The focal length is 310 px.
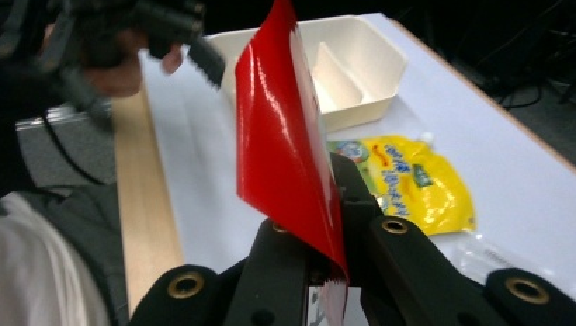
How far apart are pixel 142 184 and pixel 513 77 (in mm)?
1733

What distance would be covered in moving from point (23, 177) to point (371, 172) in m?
0.46

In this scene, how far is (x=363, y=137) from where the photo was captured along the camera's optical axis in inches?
16.46

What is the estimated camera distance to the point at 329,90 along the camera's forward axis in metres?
0.46

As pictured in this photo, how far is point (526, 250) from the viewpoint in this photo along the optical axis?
0.32m

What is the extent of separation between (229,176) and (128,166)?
134 millimetres

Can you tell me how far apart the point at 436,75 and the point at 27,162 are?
4.592 feet

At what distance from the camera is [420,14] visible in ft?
4.79

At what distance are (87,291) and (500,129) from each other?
56.1cm

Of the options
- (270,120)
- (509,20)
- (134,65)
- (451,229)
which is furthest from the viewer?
(509,20)

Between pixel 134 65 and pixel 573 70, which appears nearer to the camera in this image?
pixel 134 65

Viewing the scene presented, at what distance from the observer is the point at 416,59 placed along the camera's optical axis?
1.815 feet

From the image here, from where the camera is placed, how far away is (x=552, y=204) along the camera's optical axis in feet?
1.19

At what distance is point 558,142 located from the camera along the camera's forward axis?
4.398 feet

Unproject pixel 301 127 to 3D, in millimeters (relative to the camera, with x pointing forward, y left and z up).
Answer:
(65, -3, 8)

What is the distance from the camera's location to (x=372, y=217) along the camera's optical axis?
8.0 cm

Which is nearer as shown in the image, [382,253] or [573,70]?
[382,253]

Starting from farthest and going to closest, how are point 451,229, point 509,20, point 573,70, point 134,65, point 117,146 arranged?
point 573,70
point 509,20
point 117,146
point 451,229
point 134,65

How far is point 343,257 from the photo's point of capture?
0.07 meters

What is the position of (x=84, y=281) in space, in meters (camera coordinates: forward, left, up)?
(0.304, 0.203, -0.119)

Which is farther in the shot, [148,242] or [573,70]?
[573,70]

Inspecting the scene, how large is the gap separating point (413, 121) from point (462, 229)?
7.07 inches

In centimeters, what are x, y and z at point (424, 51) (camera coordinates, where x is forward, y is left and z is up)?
(57.5, -26.0, 21.2)
